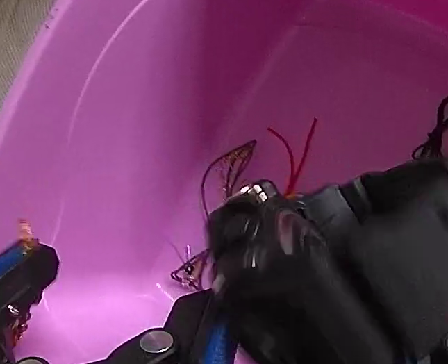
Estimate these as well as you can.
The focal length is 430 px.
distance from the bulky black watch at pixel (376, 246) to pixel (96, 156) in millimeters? 222 mm.
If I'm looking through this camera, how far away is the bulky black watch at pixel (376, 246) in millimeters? 74 mm.
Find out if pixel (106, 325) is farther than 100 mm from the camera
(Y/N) Y.
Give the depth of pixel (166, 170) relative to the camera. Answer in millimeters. 325 mm.
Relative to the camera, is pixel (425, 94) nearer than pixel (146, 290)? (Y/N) Y.
